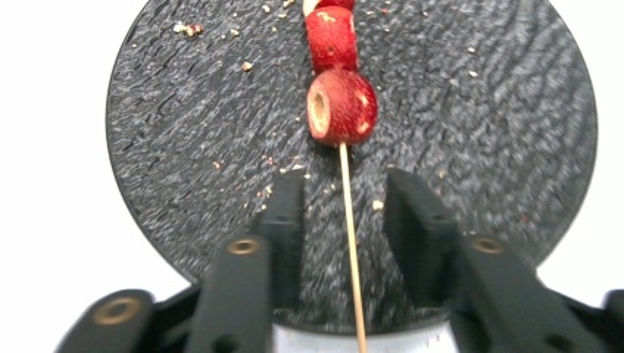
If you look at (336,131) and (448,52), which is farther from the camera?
(448,52)

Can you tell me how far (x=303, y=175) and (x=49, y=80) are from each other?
14.8cm

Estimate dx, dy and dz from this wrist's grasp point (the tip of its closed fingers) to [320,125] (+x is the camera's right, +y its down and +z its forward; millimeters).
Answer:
(-7, -25, -2)

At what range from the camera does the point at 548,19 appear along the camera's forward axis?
0.487 ft

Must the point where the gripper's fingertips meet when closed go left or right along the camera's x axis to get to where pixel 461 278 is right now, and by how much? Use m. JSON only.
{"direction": "right", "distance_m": 0.022}

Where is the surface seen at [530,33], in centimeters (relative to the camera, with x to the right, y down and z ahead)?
(10.3, -6.8, 14.9)

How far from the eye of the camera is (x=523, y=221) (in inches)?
4.72

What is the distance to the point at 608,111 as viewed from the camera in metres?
0.156

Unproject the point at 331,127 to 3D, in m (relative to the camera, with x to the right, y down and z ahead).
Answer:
(0.006, -0.016, 0.104)

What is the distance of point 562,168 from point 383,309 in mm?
91

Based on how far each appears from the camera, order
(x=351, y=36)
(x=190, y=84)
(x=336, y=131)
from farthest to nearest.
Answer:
(x=190, y=84)
(x=351, y=36)
(x=336, y=131)

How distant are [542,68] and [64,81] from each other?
9.31 inches

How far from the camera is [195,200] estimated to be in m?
0.127

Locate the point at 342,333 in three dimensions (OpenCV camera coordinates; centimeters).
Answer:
(1.0, 5.2, 10.5)

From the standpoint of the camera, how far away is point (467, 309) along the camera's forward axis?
0.211 ft

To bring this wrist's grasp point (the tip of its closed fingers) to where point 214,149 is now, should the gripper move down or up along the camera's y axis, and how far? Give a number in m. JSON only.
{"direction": "up", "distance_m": 0.019}

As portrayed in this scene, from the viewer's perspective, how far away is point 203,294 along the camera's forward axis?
0.188 ft

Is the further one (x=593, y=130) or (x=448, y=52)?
(x=448, y=52)

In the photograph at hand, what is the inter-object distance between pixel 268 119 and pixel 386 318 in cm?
9.5

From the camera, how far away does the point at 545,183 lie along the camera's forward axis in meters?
0.125

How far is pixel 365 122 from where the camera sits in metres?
0.103

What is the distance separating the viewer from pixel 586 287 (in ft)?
0.424

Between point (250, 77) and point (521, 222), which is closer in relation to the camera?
point (521, 222)

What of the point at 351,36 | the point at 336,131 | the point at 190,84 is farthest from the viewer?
the point at 190,84

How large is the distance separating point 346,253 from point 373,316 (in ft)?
0.079

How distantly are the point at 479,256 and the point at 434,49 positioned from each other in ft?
0.411

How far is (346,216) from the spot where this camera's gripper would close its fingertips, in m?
0.017
